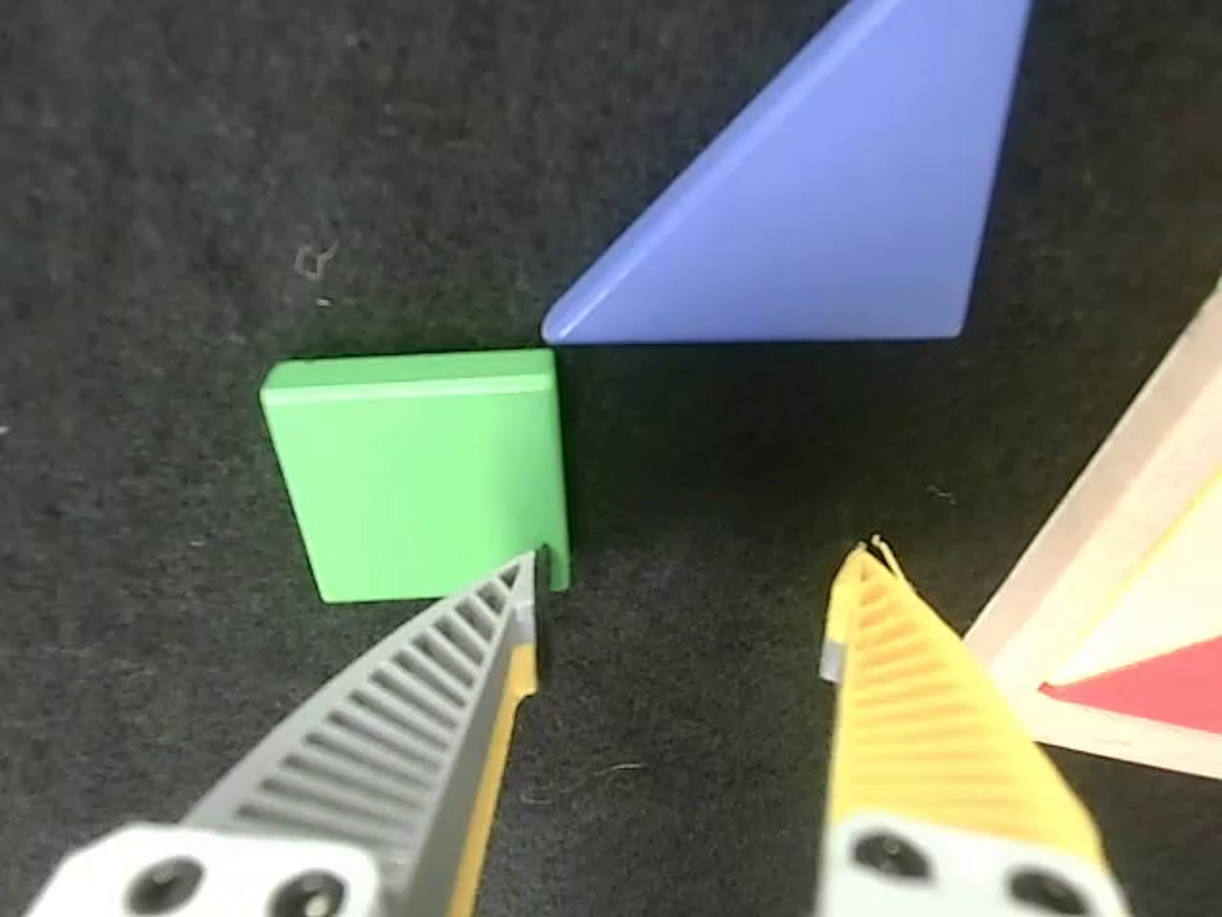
Imagine looking back at the camera from the far side of the scene. Would the red triangle be on your right or left compared to the green square block located at (422,463)?
Left
Which edge should a side-to-side scan start from, right or left, if the red triangle is meant to come after the green square block located at (422,463)?
Left
